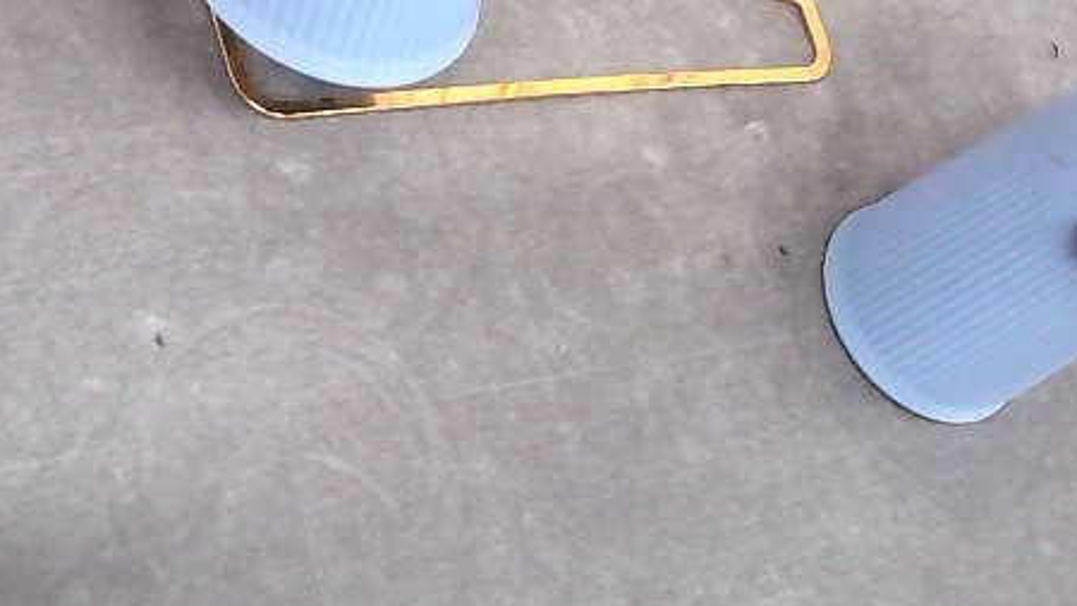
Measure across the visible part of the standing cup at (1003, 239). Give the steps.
True size ≈ 7.3 cm
Edges: (956, 156), (1072, 360)
Apparent size = √((1072 − 956)² + (360 − 156)²) = 235 px
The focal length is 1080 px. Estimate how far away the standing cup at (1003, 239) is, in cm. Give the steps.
Distance = focal length × true size ÷ apparent size = 1080 × 7.3 ÷ 235 = 33.5 cm
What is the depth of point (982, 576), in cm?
35.8
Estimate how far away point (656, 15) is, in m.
0.39
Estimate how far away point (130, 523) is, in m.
0.27
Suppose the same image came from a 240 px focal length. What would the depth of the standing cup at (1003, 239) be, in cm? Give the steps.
Distance = focal length × true size ÷ apparent size = 240 × 7.3 ÷ 235 = 7.5 cm
